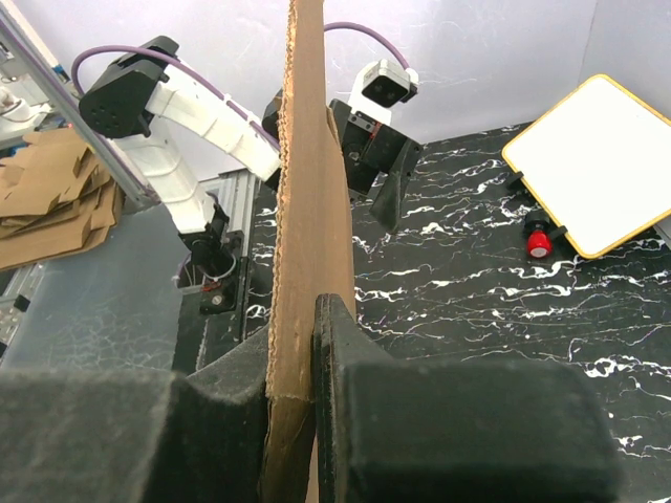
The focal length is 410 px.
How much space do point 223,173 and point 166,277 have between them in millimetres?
312

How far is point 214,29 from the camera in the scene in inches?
30.05

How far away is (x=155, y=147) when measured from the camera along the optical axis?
56.2cm

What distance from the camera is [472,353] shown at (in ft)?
1.973

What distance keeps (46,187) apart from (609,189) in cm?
121.7

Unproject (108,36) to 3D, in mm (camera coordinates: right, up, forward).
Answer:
(-426, 410, 762)

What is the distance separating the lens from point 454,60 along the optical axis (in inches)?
32.46

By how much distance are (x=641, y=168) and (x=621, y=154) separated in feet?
0.135

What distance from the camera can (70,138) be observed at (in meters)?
1.122

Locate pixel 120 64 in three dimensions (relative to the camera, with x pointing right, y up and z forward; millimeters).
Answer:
(-262, 231, 494)

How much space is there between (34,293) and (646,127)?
1.216 metres

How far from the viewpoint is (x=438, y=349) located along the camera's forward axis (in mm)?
617

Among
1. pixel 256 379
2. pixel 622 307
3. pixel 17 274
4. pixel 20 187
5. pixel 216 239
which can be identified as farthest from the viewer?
pixel 20 187

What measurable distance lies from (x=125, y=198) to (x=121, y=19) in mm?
427

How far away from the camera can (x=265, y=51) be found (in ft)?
2.620

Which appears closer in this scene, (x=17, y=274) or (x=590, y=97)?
(x=590, y=97)

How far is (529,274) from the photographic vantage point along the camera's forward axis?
66.4 centimetres

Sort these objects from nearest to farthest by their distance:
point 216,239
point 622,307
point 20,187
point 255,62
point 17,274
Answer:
point 622,307 → point 216,239 → point 255,62 → point 17,274 → point 20,187

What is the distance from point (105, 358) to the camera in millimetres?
742

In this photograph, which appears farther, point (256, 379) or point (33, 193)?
point (33, 193)

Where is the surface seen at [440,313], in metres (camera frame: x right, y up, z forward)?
(0.166, -0.093, 0.653)

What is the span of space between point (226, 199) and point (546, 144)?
0.678 meters

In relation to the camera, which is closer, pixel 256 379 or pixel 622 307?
pixel 256 379
